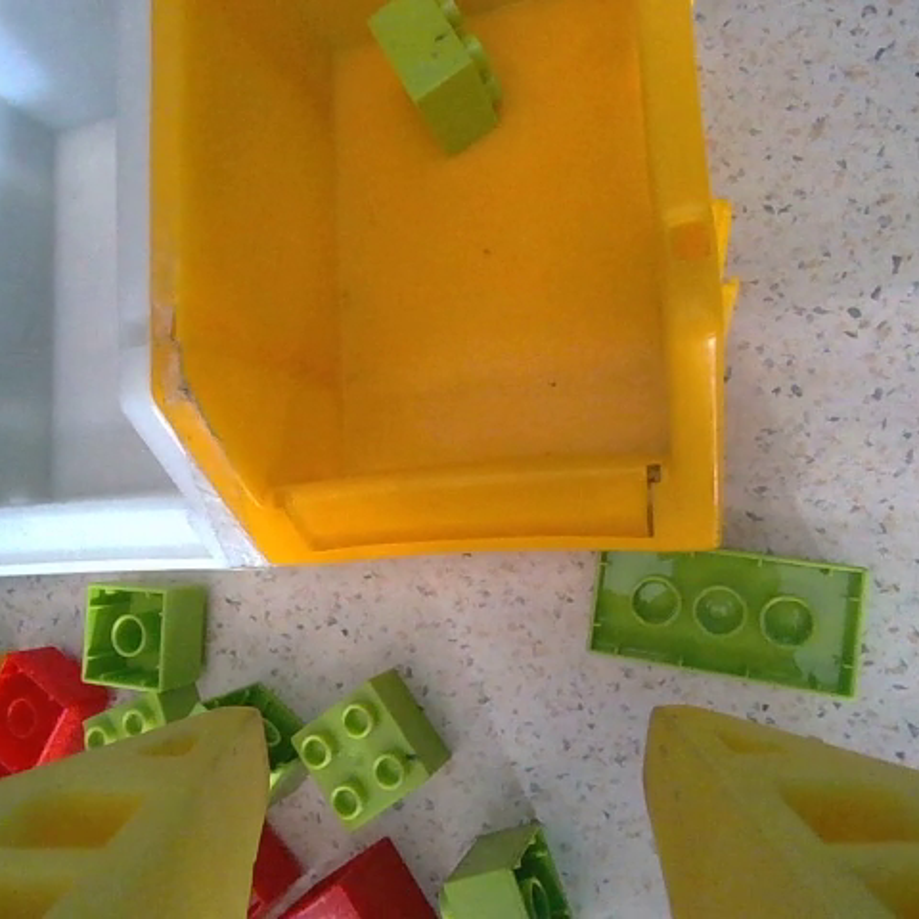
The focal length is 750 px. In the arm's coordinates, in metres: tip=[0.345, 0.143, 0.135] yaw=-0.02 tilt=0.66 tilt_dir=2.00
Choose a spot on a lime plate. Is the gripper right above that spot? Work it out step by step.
Lime plate: at (728, 615)
Spot straight below the gripper: (591, 646)
Gap right in the image ≈ 0.035 m
Gap up in the image ≈ 0.009 m
Image right, in the arm's axes = (cos(yaw), sin(yaw)) = (cos(-0.02), sin(-0.02)) = (1.000, -0.020)
Image up, in the arm's axes = (-sin(yaw), cos(yaw)) = (0.020, 1.000)
Move = gap right × image right + gap up × image up = 0.035 × (1.000, -0.020) + 0.009 × (0.020, 1.000) = (0.035, 0.008) m
Goal = tip + move = (0.345, 0.143) + (0.035, 0.008) = (0.380, 0.151) m
Length of the move = √(0.035² + 0.008²) = 0.036 m
Lined up (within 0.02 m)? 0.036 ≥ 0.02, so no
